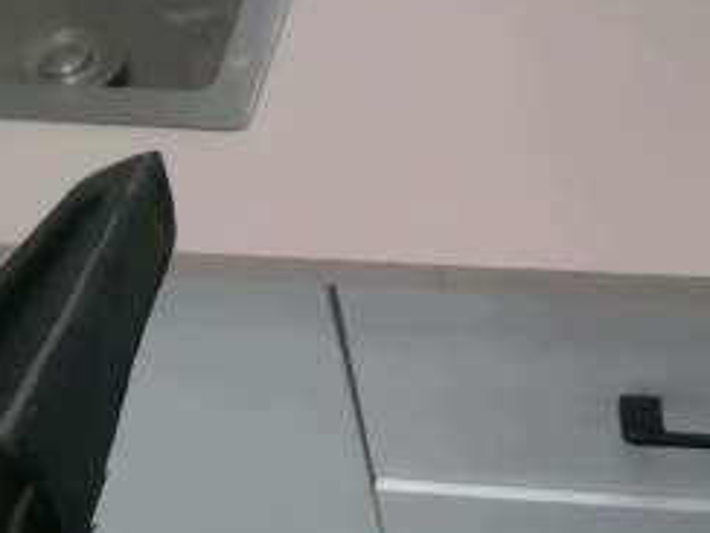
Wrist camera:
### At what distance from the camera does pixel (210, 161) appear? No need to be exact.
It's roughly 39 centimeters from the lens.

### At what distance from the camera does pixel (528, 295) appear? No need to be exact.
It's roughly 35 centimeters from the lens.

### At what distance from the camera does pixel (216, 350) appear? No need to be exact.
It's roughly 43 centimeters from the lens.

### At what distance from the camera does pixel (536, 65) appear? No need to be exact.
It's roughly 41 centimeters from the lens.

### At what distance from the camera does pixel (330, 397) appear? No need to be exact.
It's roughly 47 centimeters from the lens.

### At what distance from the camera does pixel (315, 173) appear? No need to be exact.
It's roughly 38 centimeters from the lens.

